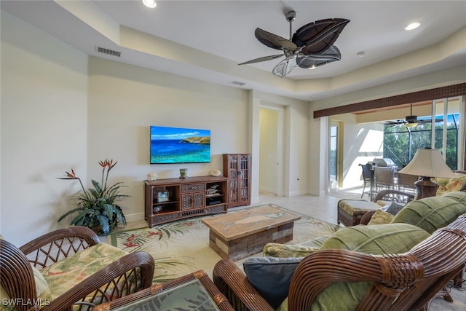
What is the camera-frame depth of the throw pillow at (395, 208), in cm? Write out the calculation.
Opposite edges: (385, 210), (404, 204)
True size across the line of sight ≈ 21.2 cm
Apparent size = √((404 − 385)² + (210 − 204)²) = 20 px
Focal length ≈ 190 px
Depth = focal length × true size ÷ apparent size = 190 × 21.2 ÷ 20 = 201.4 cm
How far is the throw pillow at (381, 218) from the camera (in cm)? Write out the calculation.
Opposite edges: (370, 218), (394, 216)
True size across the line of sight ≈ 20.6 cm
Apparent size = √((394 − 370)² + (218 − 216)²) = 24 px
Depth = focal length × true size ÷ apparent size = 190 × 20.6 ÷ 24 = 163.1 cm
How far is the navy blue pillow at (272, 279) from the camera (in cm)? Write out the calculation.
Opposite edges: (243, 263), (299, 263)
True size across the line of sight ≈ 25.2 cm
Apparent size = 299 − 243 = 56 px
Depth = focal length × true size ÷ apparent size = 190 × 25.2 ÷ 56 = 85.5 cm
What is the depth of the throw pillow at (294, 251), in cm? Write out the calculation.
Opposite edges: (264, 246), (319, 249)
True size across the line of sight ≈ 28.3 cm
Apparent size = √((319 − 264)² + (249 − 246)²) = 55 px
Depth = focal length × true size ÷ apparent size = 190 × 28.3 ÷ 55 = 97.8 cm
